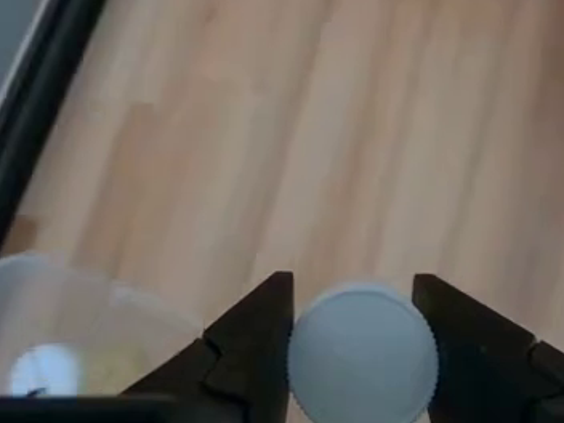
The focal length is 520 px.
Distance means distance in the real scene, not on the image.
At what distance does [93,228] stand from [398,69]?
7.00 inches

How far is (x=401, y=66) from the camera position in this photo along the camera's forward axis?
27.0 cm

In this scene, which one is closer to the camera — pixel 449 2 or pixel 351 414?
pixel 351 414

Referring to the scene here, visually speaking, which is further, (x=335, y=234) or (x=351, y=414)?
(x=335, y=234)

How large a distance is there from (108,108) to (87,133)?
0.018m

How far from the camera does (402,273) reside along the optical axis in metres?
0.245

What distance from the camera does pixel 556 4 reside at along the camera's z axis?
0.267 meters

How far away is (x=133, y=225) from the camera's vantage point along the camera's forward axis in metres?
0.268

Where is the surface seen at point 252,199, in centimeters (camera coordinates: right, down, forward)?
(-1.5, -0.6, 26.4)

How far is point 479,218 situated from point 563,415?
0.206 metres

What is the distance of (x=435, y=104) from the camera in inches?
10.35

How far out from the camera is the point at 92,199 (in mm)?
275

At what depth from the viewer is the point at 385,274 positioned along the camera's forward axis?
0.807 ft

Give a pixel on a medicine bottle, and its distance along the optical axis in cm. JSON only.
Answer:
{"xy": [364, 364], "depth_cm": 8.9}

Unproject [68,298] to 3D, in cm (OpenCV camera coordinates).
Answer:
(-10.6, 4.3, 26.3)

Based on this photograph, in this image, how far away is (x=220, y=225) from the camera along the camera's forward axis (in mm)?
263

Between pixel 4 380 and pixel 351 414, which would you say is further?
pixel 4 380

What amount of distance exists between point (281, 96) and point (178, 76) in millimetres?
58
